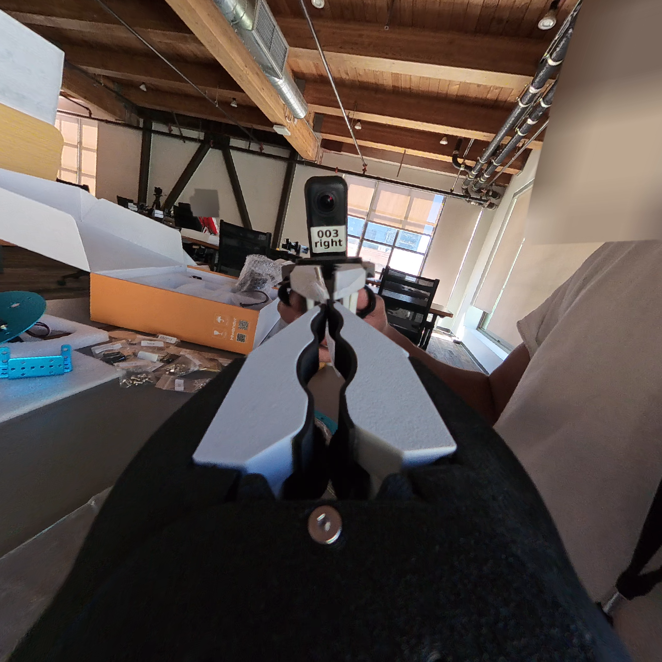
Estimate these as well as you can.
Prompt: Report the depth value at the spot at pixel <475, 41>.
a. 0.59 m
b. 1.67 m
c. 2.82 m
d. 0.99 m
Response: c.

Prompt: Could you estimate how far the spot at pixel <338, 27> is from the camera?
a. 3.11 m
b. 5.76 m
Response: a.

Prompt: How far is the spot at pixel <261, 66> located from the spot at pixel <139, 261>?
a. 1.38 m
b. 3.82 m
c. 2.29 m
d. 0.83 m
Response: b.

